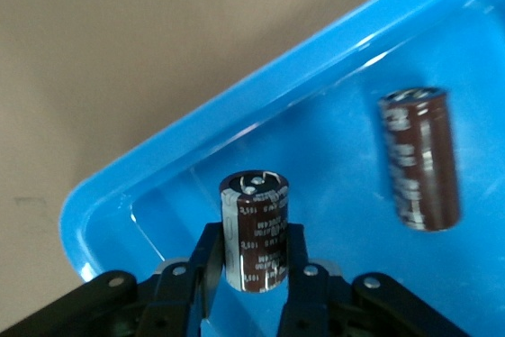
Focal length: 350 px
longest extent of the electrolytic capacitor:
5 centimetres
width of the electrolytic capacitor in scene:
3 centimetres
